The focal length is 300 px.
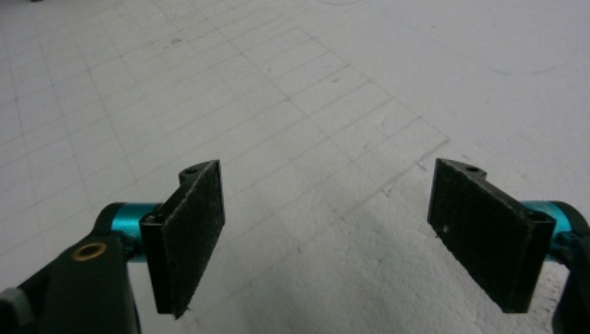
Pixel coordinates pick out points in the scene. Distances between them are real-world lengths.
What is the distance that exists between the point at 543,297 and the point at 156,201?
16.6 cm

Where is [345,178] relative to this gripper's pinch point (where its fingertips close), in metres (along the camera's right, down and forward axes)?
(0.016, -0.001, 0.034)

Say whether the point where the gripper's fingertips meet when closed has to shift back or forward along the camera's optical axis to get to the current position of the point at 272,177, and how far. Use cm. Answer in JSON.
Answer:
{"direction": "forward", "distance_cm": 3.8}

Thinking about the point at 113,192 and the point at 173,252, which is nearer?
the point at 173,252

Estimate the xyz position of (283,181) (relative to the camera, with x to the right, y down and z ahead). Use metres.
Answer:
(-0.006, 0.007, 0.148)

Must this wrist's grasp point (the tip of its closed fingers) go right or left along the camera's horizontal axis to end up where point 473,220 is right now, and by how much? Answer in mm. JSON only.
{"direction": "right", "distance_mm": 38}

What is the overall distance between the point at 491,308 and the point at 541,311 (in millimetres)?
17

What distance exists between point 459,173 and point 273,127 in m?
0.105

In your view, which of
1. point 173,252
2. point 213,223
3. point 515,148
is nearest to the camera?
point 173,252

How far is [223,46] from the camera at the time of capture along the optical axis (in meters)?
0.217

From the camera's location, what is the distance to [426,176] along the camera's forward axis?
0.144m

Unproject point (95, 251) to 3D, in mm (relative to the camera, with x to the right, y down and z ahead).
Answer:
(-40, 17, 60)

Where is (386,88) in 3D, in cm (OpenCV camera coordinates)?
(5.4, -4.6, 17.9)

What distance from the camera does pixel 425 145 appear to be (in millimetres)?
154

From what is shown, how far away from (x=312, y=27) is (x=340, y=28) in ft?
0.067

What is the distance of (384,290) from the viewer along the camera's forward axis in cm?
11.6

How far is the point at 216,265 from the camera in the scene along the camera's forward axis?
12.7 centimetres

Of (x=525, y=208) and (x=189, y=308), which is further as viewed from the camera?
(x=189, y=308)

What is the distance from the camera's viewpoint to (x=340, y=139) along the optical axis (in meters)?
0.160

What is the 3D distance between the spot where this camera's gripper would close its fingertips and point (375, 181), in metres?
0.043

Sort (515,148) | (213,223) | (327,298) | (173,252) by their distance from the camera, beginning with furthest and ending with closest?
(515,148), (327,298), (213,223), (173,252)

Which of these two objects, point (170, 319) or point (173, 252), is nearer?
point (173, 252)

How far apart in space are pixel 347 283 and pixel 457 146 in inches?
3.49

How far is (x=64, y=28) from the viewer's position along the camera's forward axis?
9.88 inches

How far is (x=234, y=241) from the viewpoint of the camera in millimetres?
133

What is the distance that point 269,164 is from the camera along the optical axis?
0.507ft
